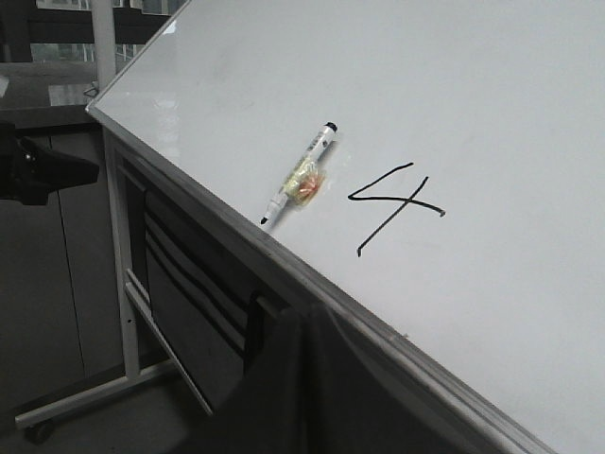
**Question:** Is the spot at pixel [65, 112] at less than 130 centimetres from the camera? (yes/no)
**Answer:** yes

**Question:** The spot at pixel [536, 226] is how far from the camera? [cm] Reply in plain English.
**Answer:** The distance between the lens and the spot at pixel [536, 226] is 34.2 centimetres.

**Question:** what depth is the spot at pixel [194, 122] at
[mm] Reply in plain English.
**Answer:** The spot at pixel [194, 122] appears at a camera distance of 680 millimetres.

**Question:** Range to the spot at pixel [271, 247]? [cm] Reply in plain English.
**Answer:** The spot at pixel [271, 247] has a depth from the camera of 46.4 centimetres.

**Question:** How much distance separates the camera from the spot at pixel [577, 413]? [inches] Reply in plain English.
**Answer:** In camera coordinates, the spot at pixel [577, 413] has a depth of 10.9 inches.

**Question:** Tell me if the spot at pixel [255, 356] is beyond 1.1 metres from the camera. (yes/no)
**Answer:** no

